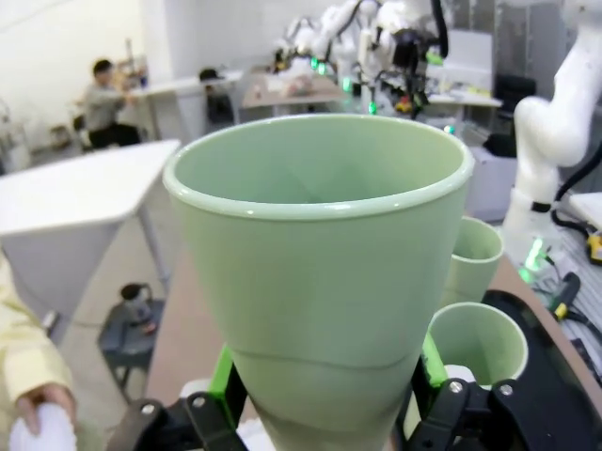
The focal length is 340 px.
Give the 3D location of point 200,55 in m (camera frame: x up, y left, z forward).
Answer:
(2.365, 1.351, 4.086)

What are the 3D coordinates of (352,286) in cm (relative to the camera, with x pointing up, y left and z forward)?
(-1.1, -1.0, 6.8)

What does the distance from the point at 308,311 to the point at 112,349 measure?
3.743ft

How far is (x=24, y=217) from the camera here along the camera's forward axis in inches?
32.50

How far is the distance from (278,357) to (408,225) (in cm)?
4.7

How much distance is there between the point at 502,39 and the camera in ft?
10.067

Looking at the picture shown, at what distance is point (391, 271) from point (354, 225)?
1.5 cm

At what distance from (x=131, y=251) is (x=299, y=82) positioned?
1.523m

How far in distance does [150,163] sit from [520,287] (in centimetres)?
109.7

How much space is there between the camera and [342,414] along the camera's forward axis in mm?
97

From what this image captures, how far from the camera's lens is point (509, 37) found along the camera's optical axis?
2.938m

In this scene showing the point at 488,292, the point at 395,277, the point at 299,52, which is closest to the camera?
the point at 395,277

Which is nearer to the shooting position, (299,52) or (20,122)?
(299,52)

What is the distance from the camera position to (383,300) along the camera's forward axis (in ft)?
0.236

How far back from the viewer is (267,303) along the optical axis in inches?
2.86

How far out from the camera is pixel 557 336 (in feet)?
1.290

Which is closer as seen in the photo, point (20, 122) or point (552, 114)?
point (552, 114)

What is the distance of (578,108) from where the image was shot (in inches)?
19.20

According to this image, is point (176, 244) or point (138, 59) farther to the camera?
point (138, 59)

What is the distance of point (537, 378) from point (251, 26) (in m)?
4.811

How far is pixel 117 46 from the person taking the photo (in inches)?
138.42

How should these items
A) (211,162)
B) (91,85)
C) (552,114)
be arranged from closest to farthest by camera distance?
(211,162)
(552,114)
(91,85)

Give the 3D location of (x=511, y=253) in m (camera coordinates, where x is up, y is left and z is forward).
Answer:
(-0.054, -0.517, 0.737)
